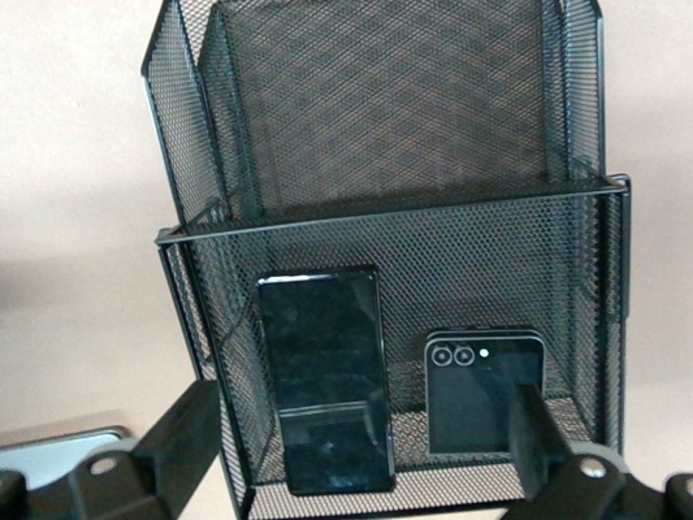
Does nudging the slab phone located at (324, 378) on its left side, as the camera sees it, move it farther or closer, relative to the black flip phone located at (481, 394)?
closer
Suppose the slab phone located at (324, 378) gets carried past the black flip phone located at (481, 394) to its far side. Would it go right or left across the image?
right
